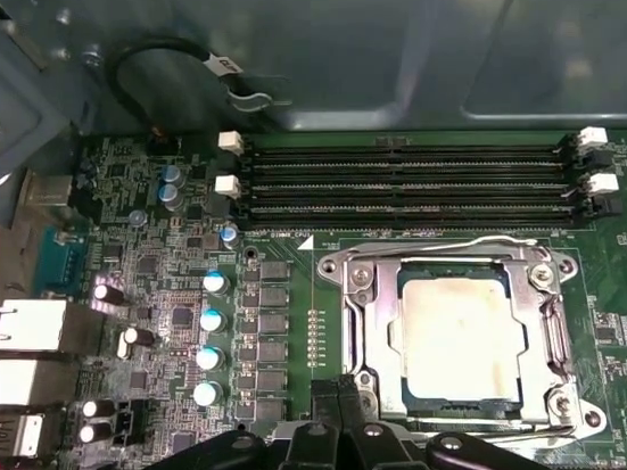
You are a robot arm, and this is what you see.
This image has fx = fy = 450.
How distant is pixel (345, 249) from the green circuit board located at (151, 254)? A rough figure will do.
about 8 cm
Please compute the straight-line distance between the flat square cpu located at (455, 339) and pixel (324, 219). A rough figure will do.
about 7 cm
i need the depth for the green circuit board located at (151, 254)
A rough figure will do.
about 19 cm
